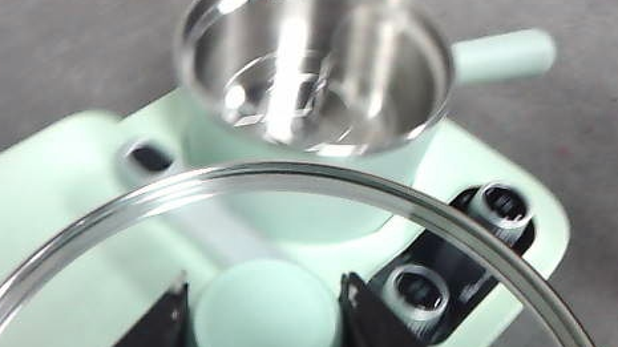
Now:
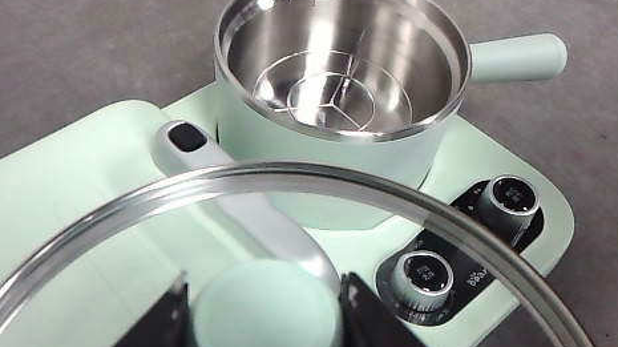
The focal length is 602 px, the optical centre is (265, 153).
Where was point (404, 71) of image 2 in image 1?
[385, 74]
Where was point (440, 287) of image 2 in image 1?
[435, 304]
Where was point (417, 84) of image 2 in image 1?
[400, 89]
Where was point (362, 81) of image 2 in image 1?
[339, 83]
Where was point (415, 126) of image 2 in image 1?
[402, 140]
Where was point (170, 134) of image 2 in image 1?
[133, 151]
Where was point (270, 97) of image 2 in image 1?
[240, 104]
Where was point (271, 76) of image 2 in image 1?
[240, 81]
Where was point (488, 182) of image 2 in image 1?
[477, 190]
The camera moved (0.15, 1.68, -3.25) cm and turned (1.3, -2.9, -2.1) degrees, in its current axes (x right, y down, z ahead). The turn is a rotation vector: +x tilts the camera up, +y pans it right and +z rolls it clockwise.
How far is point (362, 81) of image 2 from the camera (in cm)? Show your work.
Same point in image 1: (339, 83)
Lens distortion: small
Without the rotation = (339, 83) rotated by (-1.3, 2.9, 2.1) degrees = (372, 100)
Parallax in y = 100 − 81 = 19 px
Pixels from centre = 100 − 153 = -53 px
Depth = (focal length × move down − pixels from centre × move ahead) ÷ parallax = (602 × 1.68 − (-53) × (-3.25)) ÷ 19 = (1011.36 − 172.25) ÷ 19 = 839.11 ÷ 19 = 44.2 cm
